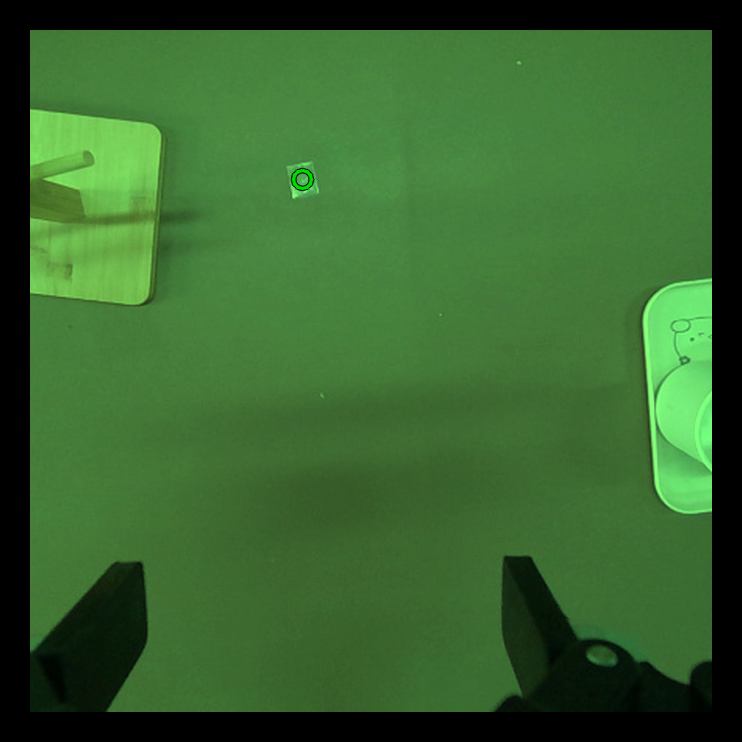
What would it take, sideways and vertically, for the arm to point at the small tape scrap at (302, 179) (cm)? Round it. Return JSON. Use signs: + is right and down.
{"right_cm": -5, "down_cm": -18}

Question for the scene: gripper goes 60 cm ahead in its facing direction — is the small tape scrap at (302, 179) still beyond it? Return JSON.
{"value": false}

